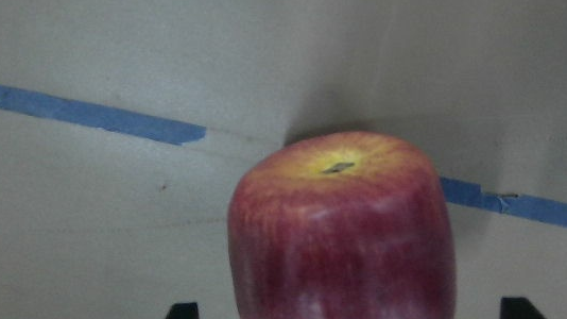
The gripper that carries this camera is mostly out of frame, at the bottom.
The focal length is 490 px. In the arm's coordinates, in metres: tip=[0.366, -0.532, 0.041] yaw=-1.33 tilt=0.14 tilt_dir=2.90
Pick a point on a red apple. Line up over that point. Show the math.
Red apple: at (342, 247)
Going straight down, the gripper lands at: (346, 310)
Gap right in the picture ≈ -0.001 m
Gap up in the picture ≈ 0.035 m
Picture right, in the arm's axes = (cos(yaw), sin(yaw)) = (cos(-1.33), sin(-1.33)) = (0.238, -0.971)
Picture up, in the arm's axes = (-sin(yaw), cos(yaw)) = (0.971, 0.238)
Move = gap right · picture right + gap up · picture up = -0.001 · (0.238, -0.971) + 0.035 · (0.971, 0.238) = (0.034, 0.009) m
New position = tip + move = (0.366, -0.532) + (0.034, 0.009) = (0.400, -0.523) m
Distance to move = √(0.034² + 0.009²) = 0.035 m
Lined up before moving (within 0.02 m)? 0.035 ≥ 0.02, so no
